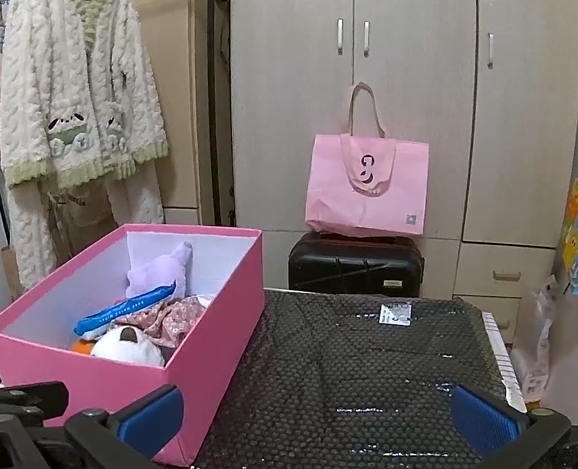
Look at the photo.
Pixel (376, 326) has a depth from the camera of 19.9 in.
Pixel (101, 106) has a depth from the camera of 43.1 in.
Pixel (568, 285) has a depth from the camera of 42.5 in.
